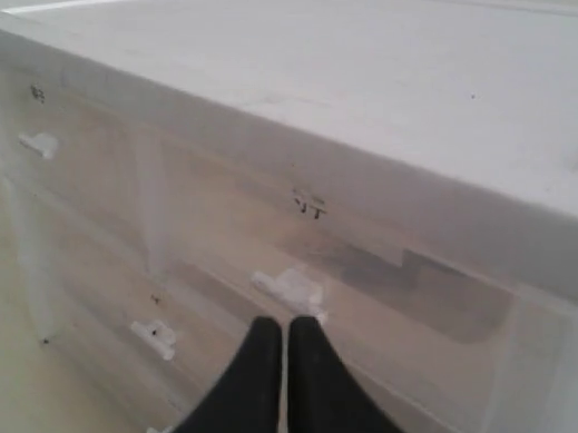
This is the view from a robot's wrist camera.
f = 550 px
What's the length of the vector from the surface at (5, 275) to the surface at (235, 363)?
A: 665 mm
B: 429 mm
B
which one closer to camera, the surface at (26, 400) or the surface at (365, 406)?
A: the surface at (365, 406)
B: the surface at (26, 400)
A
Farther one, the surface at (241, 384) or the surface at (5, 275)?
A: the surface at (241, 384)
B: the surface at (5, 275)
B
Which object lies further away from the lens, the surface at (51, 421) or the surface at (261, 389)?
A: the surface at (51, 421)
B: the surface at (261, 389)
A
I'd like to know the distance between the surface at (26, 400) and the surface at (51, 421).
27 mm
